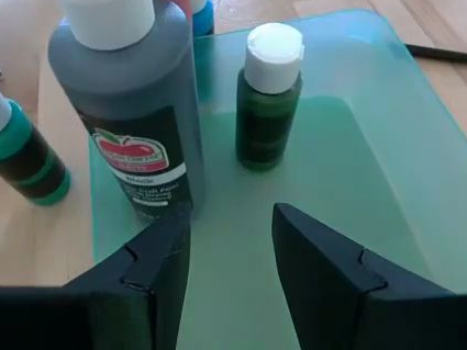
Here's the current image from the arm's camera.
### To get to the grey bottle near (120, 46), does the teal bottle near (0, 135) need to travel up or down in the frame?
up

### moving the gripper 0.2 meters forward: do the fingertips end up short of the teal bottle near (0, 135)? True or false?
false

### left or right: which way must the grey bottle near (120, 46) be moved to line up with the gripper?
right

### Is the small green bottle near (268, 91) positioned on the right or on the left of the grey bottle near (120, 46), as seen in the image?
right

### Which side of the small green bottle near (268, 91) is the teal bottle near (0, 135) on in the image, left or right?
left

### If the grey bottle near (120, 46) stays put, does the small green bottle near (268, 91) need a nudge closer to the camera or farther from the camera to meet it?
closer

